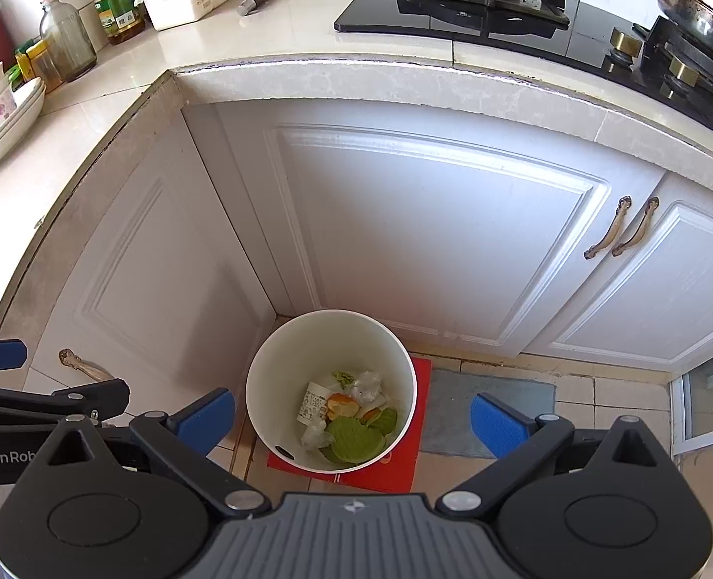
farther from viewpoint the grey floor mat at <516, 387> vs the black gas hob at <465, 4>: the grey floor mat
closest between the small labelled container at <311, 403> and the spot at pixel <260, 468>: the small labelled container at <311, 403>
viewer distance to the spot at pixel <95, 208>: 26.9 cm
